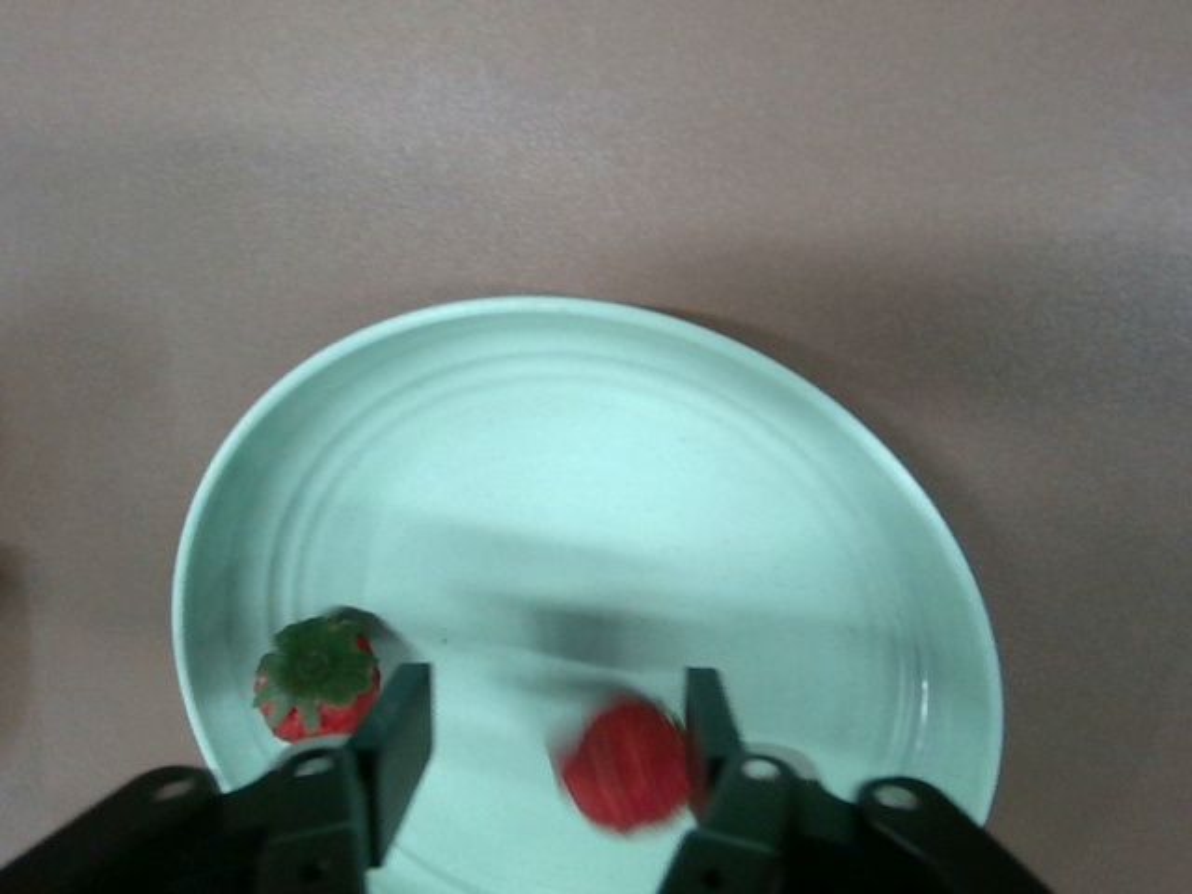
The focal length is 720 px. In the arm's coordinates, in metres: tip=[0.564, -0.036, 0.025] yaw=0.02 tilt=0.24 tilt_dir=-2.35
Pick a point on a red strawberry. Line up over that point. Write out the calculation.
Red strawberry: pixel (317, 684)
Where the gripper would land: (581, 662)
Error right in the image ≈ -0.063 m
Error up in the image ≈ 0.002 m
Image right, in the arm's axes = (cos(yaw), sin(yaw)) = (cos(0.02), sin(0.02)) = (1.000, 0.020)
Image up, in the arm's axes = (-sin(yaw), cos(yaw)) = (-0.020, 1.000)
Move = error right × image right + error up × image up = -0.063 × (1.000, 0.020) + 0.002 × (-0.020, 1.000) = (-0.063, 0.001) m
New position = tip + move = (0.564, -0.036) + (-0.063, 0.001) = (0.501, -0.035) m
Distance to move = √((-0.063)² + 0.001²) = 0.063 m
Lined up already (within 0.02 m)? 0.063 ≥ 0.02, so no
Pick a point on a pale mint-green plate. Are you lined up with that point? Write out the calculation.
Pale mint-green plate: pixel (585, 498)
Where the gripper would land: (581, 662)
Error right in the image ≈ 0.003 m
Error up in the image ≈ 0.047 m
Image right, in the arm's axes = (cos(yaw), sin(yaw)) = (cos(0.02), sin(0.02)) = (1.000, 0.020)
Image up, in the arm's axes = (-sin(yaw), cos(yaw)) = (-0.020, 1.000)
Move = error right × image right + error up × image up = 0.003 × (1.000, 0.020) + 0.047 × (-0.020, 1.000) = (0.002, 0.047) m
New position = tip + move = (0.564, -0.036) + (0.002, 0.047) = (0.566, 0.011) m
Distance to move = √(0.002² + 0.047²) = 0.047 m
Lined up (within 0.02 m)? 0.047 ≥ 0.02, so no
